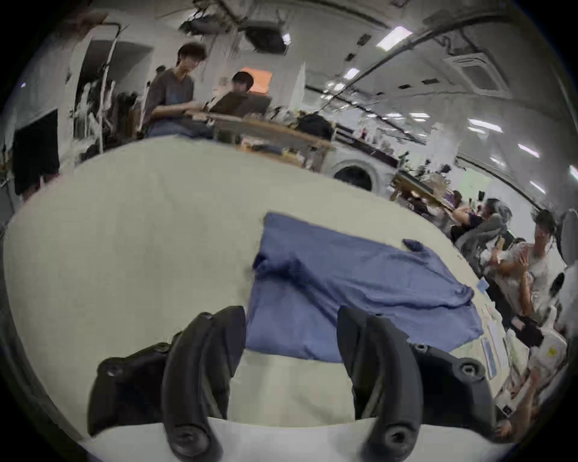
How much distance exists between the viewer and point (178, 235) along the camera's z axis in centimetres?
25.0

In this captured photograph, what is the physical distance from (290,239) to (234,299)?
15.9 centimetres

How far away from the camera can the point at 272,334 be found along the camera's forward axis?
178mm

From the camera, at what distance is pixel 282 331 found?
184 millimetres

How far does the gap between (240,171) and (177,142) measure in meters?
0.49

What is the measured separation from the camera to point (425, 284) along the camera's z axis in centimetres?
33.7

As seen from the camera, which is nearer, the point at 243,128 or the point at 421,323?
the point at 421,323

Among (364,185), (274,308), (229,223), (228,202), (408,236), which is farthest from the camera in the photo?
(364,185)

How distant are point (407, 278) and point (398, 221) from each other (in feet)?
1.52

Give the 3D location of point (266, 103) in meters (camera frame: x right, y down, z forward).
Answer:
(-0.178, -1.021, 1.113)

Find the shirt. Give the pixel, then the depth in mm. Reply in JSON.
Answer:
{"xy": [353, 288], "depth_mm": 257}

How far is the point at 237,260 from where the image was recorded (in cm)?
25.5

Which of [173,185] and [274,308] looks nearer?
[274,308]

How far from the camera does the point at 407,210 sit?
99.3 centimetres

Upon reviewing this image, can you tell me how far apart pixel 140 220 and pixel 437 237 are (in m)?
1.30

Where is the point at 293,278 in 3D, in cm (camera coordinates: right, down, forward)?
(0.6, 7.2, 25.8)

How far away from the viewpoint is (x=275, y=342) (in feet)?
0.56

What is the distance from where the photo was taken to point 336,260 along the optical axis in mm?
315
